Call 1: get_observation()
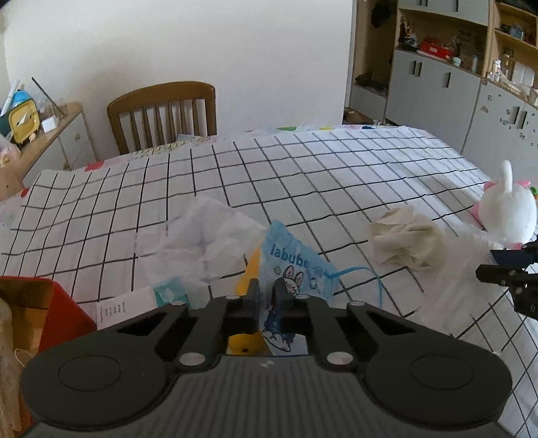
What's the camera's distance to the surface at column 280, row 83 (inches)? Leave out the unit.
40.5

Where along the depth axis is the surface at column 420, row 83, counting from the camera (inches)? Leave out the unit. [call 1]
66.7

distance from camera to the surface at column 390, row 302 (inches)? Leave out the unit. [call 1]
7.8

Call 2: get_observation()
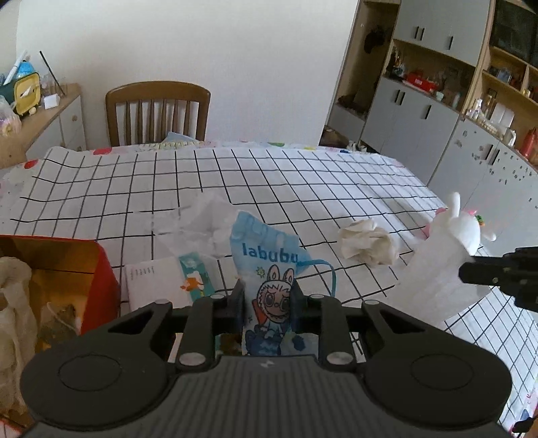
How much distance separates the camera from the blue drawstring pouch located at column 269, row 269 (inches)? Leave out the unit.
5.3

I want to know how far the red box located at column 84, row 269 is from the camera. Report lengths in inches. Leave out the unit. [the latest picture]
8.4

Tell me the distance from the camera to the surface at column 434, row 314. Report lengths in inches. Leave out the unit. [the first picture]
7.3

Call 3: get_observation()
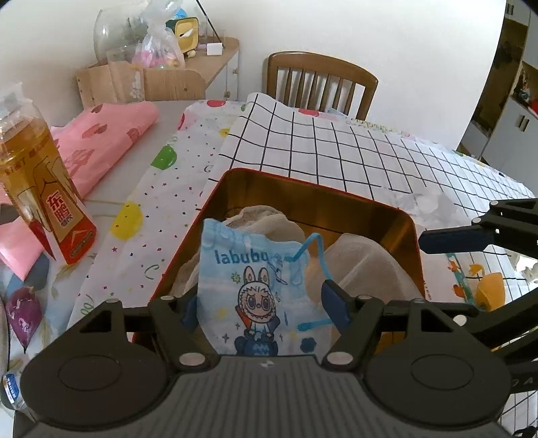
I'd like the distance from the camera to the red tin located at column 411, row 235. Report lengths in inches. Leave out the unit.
7.8

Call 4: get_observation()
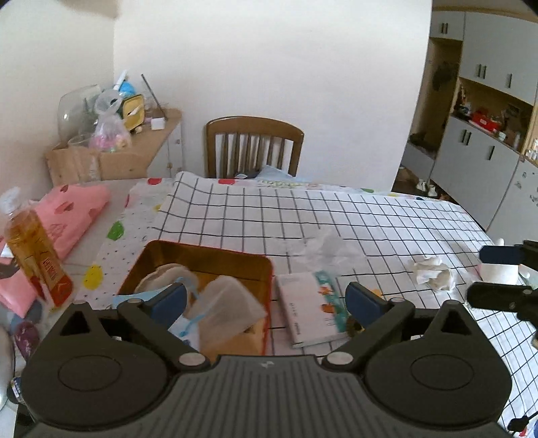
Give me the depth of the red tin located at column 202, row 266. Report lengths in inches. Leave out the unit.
14.2

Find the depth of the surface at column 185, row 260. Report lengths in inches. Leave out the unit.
13.9

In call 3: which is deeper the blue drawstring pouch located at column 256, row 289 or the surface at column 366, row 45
surface at column 366, row 45

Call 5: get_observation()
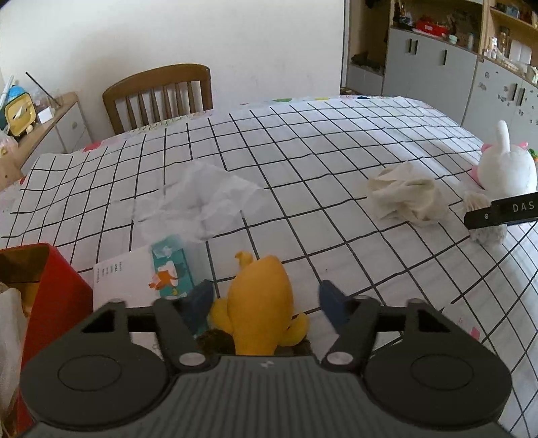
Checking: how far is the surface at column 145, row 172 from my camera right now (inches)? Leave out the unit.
11.9

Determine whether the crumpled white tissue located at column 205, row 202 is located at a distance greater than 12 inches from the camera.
no

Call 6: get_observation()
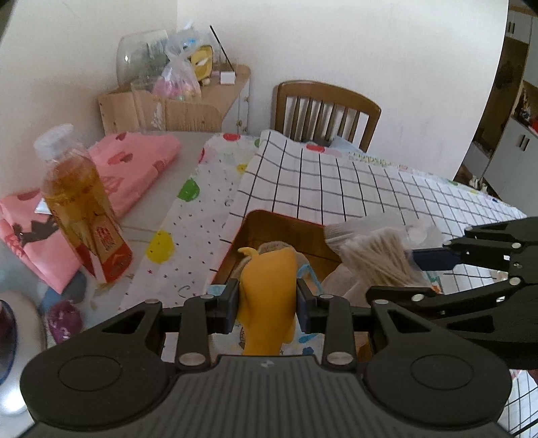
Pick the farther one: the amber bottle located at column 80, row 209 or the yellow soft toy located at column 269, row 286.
amber bottle

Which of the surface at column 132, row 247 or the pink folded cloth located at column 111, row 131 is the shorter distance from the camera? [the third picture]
surface at column 132, row 247

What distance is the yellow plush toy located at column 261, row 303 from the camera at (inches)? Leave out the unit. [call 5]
5.0

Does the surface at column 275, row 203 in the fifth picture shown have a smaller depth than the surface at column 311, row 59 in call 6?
yes

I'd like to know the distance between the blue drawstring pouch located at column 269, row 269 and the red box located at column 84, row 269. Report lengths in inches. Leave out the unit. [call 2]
8.4

